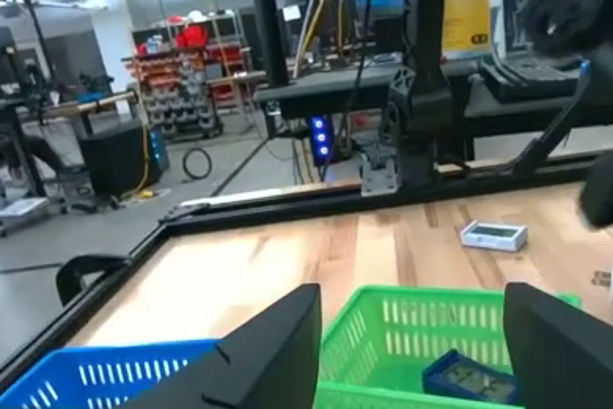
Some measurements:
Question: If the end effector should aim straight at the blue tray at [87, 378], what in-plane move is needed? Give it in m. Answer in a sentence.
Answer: The gripper is lined up with the blue tray at [87, 378] once it moves 0.202m to the left and 0.168m down.

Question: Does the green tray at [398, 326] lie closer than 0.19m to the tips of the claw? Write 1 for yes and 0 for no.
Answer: 0

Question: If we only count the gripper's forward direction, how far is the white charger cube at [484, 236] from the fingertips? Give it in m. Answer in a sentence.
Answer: Along the tool axis, the white charger cube at [484, 236] sits beyond the tool tip by 0.395m.

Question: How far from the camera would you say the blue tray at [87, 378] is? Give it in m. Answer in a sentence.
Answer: The camera sees the blue tray at [87, 378] at a depth of 0.343m.

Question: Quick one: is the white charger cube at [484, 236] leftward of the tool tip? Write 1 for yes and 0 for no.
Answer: 0

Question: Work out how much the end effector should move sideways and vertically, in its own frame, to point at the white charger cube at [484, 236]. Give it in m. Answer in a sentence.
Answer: To line the gripper up with the white charger cube at [484, 236] in its own frame, it should move 0.109m to the right and 0.150m down.

